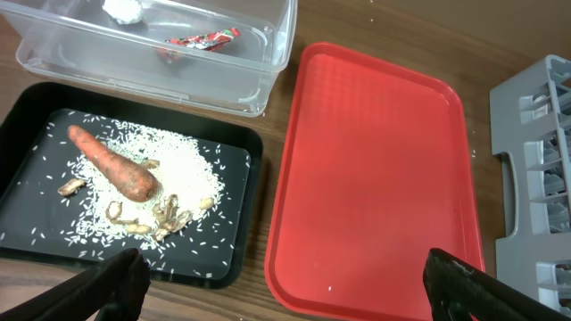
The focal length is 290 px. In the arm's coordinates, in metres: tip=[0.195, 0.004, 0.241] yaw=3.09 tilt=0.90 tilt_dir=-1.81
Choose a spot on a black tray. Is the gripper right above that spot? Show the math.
Black tray: at (30, 209)
Going straight down, the gripper lands at: (233, 282)
Offset right in the image ≈ -0.215 m
Offset up in the image ≈ 0.068 m
Image right, in the arm's axes = (cos(yaw), sin(yaw)) = (cos(3.09), sin(3.09)) = (-0.999, 0.052)
Image up, in the arm's axes = (-sin(yaw), cos(yaw)) = (-0.052, -0.999)
Move = offset right × image right + offset up × image up = -0.215 × (-0.999, 0.052) + 0.068 × (-0.052, -0.999) = (0.211, -0.079) m
Target = tip + move = (0.195, 0.004) + (0.211, -0.079) = (0.406, -0.075) m
Length of the move = √(0.211² + (-0.079)²) = 0.225 m
Lined up (within 0.02 m)? 0.225 ≥ 0.02, so no
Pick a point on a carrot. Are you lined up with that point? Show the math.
Carrot: at (131, 178)
Going straight down, the gripper lands at: (233, 282)
Offset right in the image ≈ -0.115 m
Offset up in the image ≈ 0.100 m
Image right, in the arm's axes = (cos(yaw), sin(yaw)) = (cos(3.09), sin(3.09)) = (-0.999, 0.052)
Image up, in the arm's axes = (-sin(yaw), cos(yaw)) = (-0.052, -0.999)
Move = offset right × image right + offset up × image up = -0.115 × (-0.999, 0.052) + 0.100 × (-0.052, -0.999) = (0.110, -0.106) m
Target = tip + move = (0.195, 0.004) + (0.110, -0.106) = (0.305, -0.102) m
Length of the move = √(0.110² + (-0.106)²) = 0.153 m
Lined up (within 0.02 m)? 0.153 ≥ 0.02, so no
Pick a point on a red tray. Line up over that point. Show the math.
Red tray: at (376, 204)
Going straight down, the gripper lands at: (233, 282)
Offset right in the image ≈ 0.190 m
Offset up in the image ≈ 0.103 m
Image right, in the arm's axes = (cos(yaw), sin(yaw)) = (cos(3.09), sin(3.09)) = (-0.999, 0.052)
Image up, in the arm's axes = (-sin(yaw), cos(yaw)) = (-0.052, -0.999)
Move = offset right × image right + offset up × image up = 0.190 × (-0.999, 0.052) + 0.103 × (-0.052, -0.999) = (-0.195, -0.093) m
Target = tip + move = (0.195, 0.004) + (-0.195, -0.093) = (0.000, -0.089) m
Length of the move = √((-0.195)² + (-0.093)²) = 0.216 m
Lined up to begin with (within 0.02 m)? 0.216 ≥ 0.02, so no
